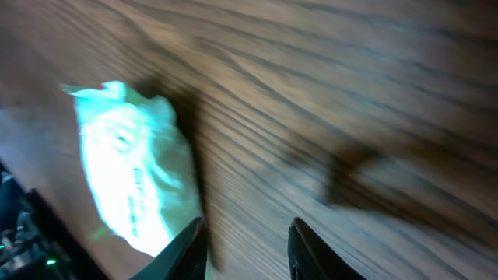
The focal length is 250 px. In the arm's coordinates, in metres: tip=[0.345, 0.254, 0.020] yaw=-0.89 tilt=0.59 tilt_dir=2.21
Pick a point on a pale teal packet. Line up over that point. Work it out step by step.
Pale teal packet: at (133, 175)
Spot straight below the gripper: (280, 195)
Gap right in the image ≈ -0.068 m
Gap up in the image ≈ 0.001 m
Image right, in the arm's axes = (cos(yaw), sin(yaw)) = (cos(-0.89), sin(-0.89)) = (0.629, -0.777)
Image up, in the arm's axes = (-sin(yaw), cos(yaw)) = (0.777, 0.629)
Move = gap right · image right + gap up · image up = -0.068 · (0.629, -0.777) + 0.001 · (0.777, 0.629) = (-0.042, 0.053) m
Goal = tip + move = (0.345, 0.254) + (-0.042, 0.053) = (0.303, 0.307) m
Length of the move = √((-0.042)² + 0.053²) = 0.068 m
Lined up before moving (within 0.02 m)? 0.068 ≥ 0.02, so no
